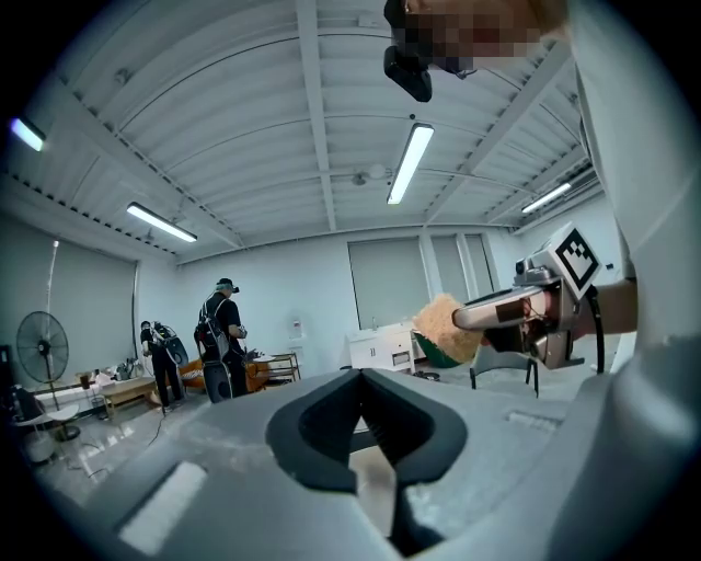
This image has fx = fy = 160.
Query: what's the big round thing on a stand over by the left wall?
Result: it's a standing fan.
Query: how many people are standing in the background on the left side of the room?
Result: there are two people standing back there.
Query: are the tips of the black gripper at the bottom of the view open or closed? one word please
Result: closed
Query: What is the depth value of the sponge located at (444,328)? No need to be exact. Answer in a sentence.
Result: From the look of it, the sponge located at (444,328) is 0.2 metres from the camera.
